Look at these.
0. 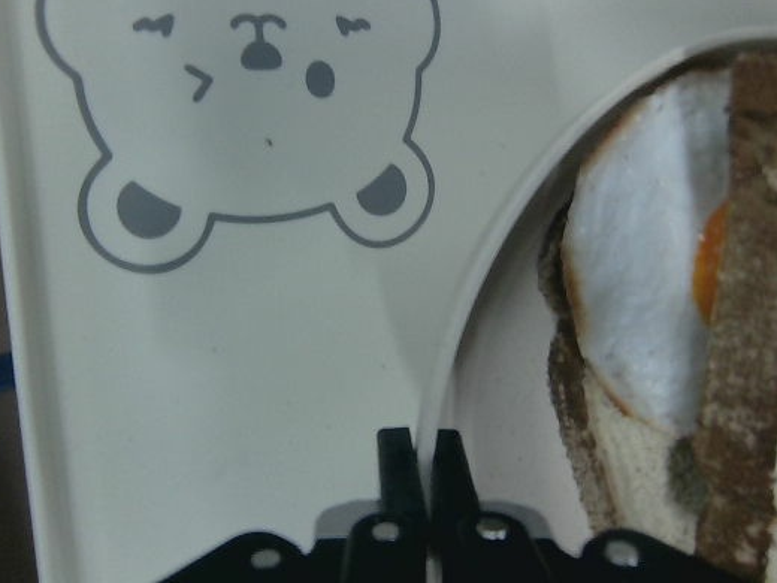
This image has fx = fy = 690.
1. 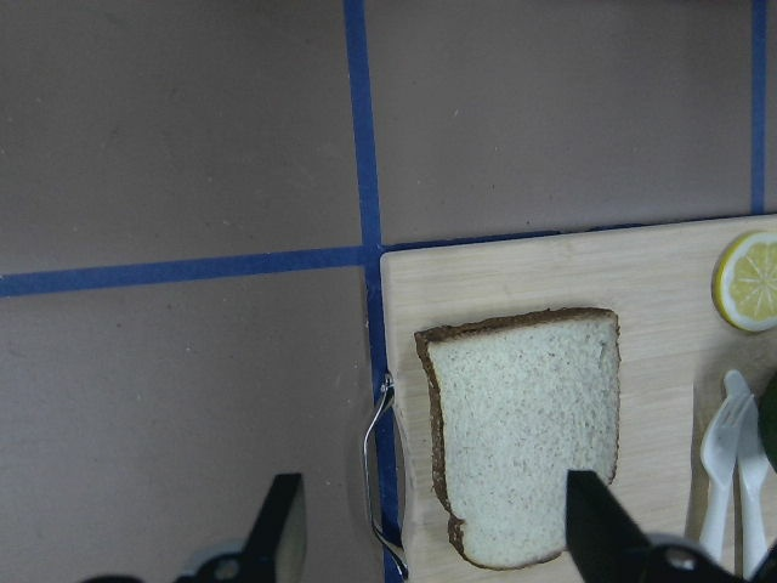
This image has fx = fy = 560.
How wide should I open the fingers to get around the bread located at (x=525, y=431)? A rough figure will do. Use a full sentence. To fit around the bread located at (x=525, y=431), the fingers should spread 10 centimetres.
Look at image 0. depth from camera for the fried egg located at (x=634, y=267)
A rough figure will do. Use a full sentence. As far as I can tell, the fried egg located at (x=634, y=267) is 17 centimetres from the camera.
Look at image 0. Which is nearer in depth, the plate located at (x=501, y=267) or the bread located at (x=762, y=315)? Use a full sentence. In the depth comparison of the plate located at (x=501, y=267) and the bread located at (x=762, y=315), the closer one is the bread.
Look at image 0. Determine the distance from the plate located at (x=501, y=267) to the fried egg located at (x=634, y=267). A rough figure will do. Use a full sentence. Taking depth into account, the plate located at (x=501, y=267) and the fried egg located at (x=634, y=267) are 3 centimetres apart.
